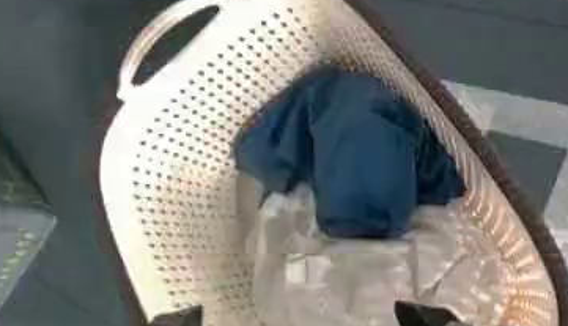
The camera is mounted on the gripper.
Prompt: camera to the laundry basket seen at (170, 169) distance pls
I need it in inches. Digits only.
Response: 23.2

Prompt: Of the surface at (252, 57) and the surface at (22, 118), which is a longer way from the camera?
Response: surface at (22, 118)

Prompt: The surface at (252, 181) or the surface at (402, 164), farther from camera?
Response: surface at (252, 181)

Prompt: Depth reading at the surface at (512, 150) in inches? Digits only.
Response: 21.5

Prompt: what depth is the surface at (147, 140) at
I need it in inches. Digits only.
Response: 21.7

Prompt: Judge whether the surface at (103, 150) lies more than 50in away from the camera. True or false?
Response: False

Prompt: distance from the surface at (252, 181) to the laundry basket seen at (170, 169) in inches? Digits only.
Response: 4.3

